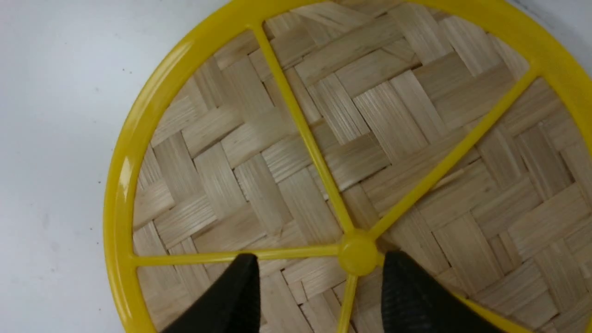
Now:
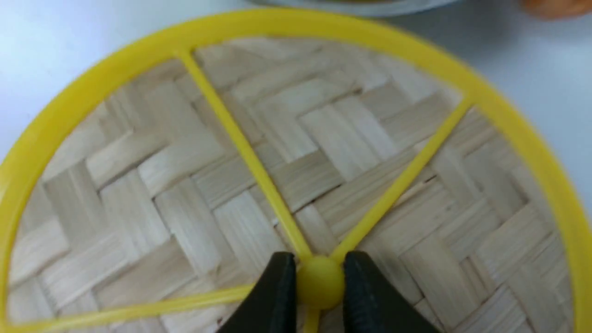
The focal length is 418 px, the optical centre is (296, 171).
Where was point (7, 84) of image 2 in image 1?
[76, 44]
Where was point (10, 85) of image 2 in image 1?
[80, 44]
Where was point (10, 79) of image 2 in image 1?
[80, 36]
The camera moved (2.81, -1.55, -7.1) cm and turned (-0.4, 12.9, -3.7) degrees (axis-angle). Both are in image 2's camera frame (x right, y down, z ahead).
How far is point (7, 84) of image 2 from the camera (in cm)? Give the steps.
Same point in image 1: (76, 44)
Lens distortion: small
With the camera's turn undone = (76, 44) rotated by (0.4, -12.9, 3.7) degrees = (-53, 0)
Disparity in y = 0 - 84 = -84 px
Pixels from centre = 0 - 171 = -171 px
Depth = (focal length * move down - pixels from centre * move ahead) / disparity = (418 * (-1.55) - (-171) * (-7.1)) / (-84) = (-647.9 - 1214.1) / (-84) = -1862 / (-84) = 22.2 cm
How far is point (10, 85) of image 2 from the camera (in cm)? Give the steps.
Same point in image 1: (80, 44)
Lens distortion: small
With the camera's turn undone = (80, 44) rotated by (0.4, -12.9, 3.7) degrees = (-47, 1)
Disparity in y = 1 - 85 = -84 px
Pixels from centre = 1 - 171 = -170 px
Depth = (focal length * move down - pixels from centre * move ahead) / disparity = (418 * (-1.55) - (-170) * (-7.1)) / (-84) = (-647.9 - 1207) / (-84) = -1854.9 / (-84) = 22.1 cm
